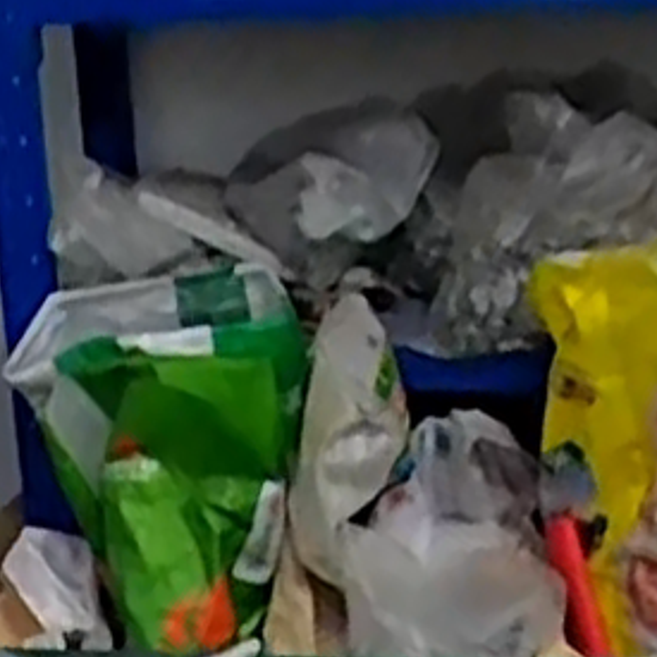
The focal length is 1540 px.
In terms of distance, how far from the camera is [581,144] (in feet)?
5.95

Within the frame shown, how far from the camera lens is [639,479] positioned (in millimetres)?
1719

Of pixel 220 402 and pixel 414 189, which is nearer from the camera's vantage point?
pixel 220 402

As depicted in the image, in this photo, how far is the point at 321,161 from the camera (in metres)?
1.96

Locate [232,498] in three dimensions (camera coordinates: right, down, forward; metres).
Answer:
(-0.107, 0.191, 1.721)

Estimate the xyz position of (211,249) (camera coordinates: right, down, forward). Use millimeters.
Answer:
(-152, -102, 1994)

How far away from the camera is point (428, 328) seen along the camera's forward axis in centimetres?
219.7

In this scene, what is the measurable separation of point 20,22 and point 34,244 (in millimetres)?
274

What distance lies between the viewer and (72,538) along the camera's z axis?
185.8 cm

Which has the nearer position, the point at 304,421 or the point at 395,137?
the point at 304,421

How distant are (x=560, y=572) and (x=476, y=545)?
10.0 cm

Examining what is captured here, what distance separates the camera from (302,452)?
5.632 ft

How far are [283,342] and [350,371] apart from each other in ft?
0.27

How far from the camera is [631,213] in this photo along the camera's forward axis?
179.8 centimetres

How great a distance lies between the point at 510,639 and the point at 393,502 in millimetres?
272

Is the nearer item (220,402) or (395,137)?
(220,402)

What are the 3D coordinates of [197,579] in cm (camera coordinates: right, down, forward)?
(-14.8, 28.4, 172.8)

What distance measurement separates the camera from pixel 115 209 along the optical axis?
1.95 metres

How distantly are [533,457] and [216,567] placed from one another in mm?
420

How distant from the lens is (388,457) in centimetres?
162.8

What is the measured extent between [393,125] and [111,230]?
0.39 metres
